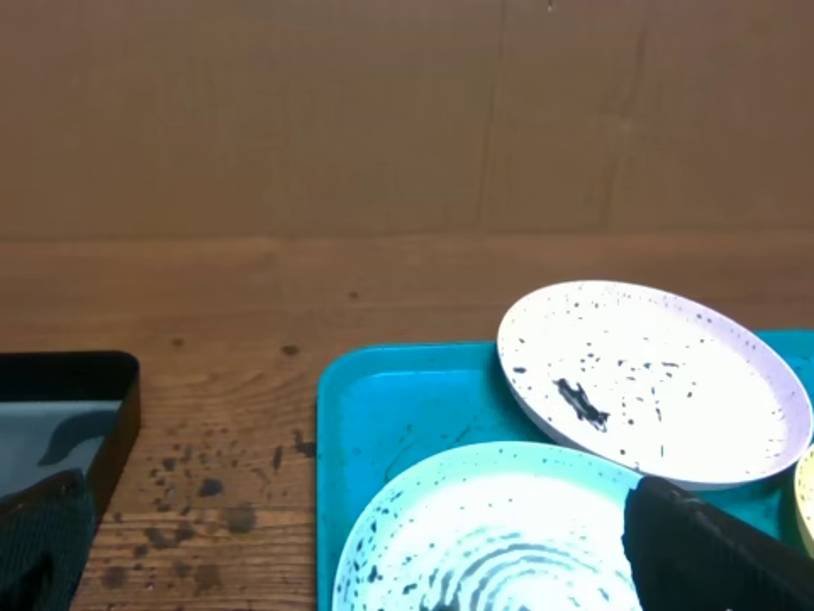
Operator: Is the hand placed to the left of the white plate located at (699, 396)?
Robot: yes
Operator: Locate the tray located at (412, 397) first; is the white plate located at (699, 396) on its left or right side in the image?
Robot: right
